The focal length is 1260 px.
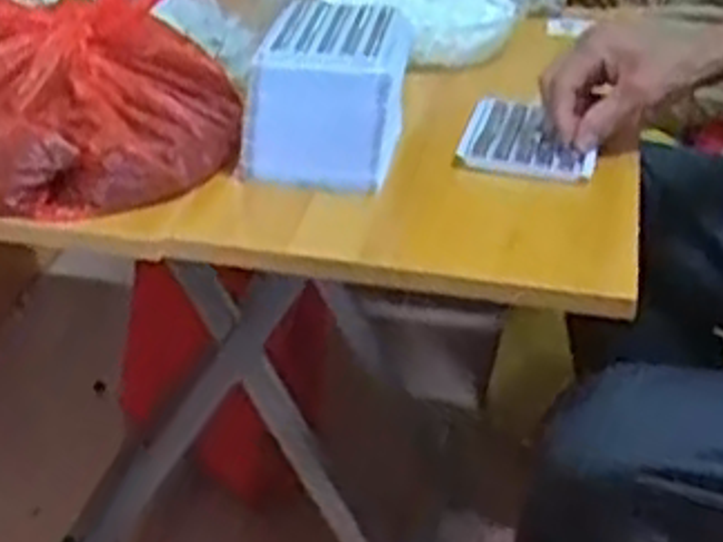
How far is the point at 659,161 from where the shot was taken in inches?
42.49

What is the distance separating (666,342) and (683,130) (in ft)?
1.177

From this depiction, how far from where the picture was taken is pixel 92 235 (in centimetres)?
81.7

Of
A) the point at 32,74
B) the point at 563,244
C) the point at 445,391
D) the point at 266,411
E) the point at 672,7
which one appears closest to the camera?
the point at 32,74

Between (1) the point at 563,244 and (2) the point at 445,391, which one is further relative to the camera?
(2) the point at 445,391

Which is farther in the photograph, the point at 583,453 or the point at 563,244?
the point at 563,244

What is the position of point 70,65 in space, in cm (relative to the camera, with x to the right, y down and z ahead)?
(-20.4, -14.4, 87.4)

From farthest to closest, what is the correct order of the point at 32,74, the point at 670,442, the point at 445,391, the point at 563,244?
1. the point at 445,391
2. the point at 563,244
3. the point at 32,74
4. the point at 670,442

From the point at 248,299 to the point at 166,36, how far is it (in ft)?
0.765

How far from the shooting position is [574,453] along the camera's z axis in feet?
2.622

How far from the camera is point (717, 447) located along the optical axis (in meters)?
0.793

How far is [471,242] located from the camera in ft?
3.180

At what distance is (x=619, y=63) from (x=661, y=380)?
245 millimetres

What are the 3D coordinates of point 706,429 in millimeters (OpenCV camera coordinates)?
(214, 98, 794)

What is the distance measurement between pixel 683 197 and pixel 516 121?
0.572ft

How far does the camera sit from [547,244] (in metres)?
0.946

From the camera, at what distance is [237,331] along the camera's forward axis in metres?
1.049

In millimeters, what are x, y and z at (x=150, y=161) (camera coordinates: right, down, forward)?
(-140, -73, 831)

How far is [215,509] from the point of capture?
1167 mm

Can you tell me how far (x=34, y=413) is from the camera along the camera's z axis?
5.602ft

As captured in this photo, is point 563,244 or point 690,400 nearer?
point 690,400

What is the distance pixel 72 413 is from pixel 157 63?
950mm

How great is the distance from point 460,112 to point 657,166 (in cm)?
17.4
